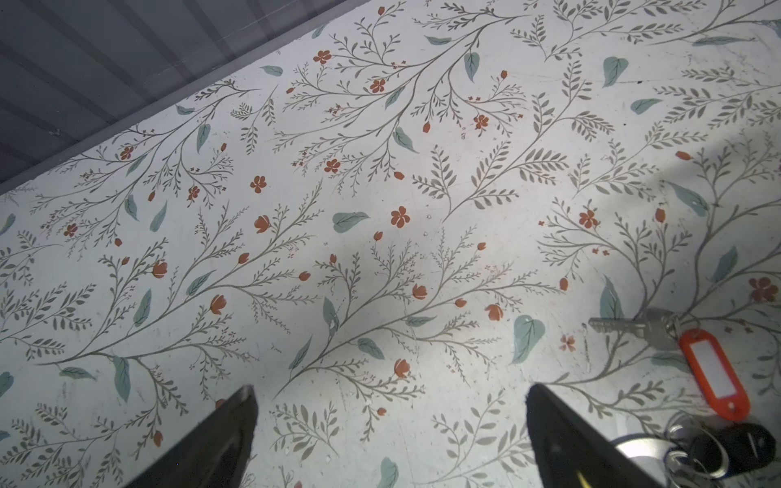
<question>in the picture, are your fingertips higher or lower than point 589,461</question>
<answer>higher</answer>
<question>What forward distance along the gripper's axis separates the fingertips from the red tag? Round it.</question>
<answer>6cm</answer>
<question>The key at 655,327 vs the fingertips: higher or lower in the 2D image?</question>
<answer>higher</answer>
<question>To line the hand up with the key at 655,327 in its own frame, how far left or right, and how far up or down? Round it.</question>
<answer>right by 17cm / down by 4cm</answer>
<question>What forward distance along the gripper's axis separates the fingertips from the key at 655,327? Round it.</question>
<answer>7cm</answer>
